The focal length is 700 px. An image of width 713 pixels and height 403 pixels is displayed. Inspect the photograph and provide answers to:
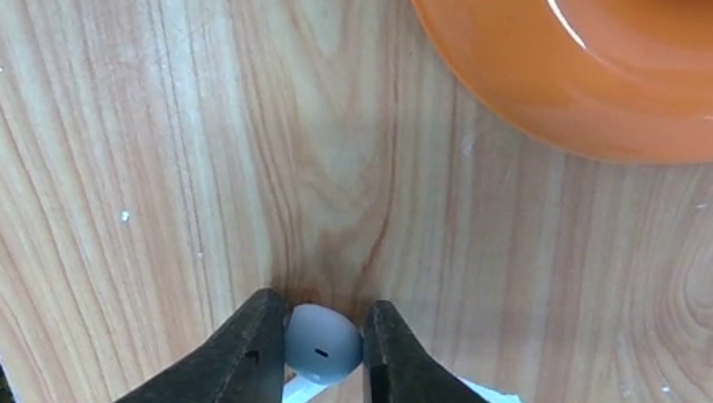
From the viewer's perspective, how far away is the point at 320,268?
0.146 metres

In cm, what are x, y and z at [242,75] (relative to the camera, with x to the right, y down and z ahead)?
(-2.0, -2.2, 12.6)

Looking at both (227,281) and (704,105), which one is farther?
(227,281)

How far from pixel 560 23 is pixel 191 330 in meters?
0.100

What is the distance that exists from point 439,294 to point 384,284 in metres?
0.012

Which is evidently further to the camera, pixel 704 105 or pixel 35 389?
pixel 35 389

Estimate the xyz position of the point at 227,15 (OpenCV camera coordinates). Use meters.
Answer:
(-0.022, -0.032, 0.121)

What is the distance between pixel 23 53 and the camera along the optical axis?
0.411 feet

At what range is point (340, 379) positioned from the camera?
0.152 metres

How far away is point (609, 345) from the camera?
153mm

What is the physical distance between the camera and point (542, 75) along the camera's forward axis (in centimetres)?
11.1

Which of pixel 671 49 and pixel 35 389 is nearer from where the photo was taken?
pixel 671 49

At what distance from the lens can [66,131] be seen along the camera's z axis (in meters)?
0.132

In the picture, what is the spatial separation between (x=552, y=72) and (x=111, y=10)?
2.94 inches

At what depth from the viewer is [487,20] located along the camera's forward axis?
107mm

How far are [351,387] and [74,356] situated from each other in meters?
0.064

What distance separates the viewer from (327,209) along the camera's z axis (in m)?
0.139

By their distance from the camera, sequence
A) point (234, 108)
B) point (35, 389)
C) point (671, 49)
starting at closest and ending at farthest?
point (671, 49)
point (234, 108)
point (35, 389)

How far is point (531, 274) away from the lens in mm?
145

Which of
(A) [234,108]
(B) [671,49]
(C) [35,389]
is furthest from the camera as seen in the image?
(C) [35,389]

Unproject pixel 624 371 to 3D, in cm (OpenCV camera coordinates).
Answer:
(6.0, 3.8, 15.7)

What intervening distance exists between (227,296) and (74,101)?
50 millimetres
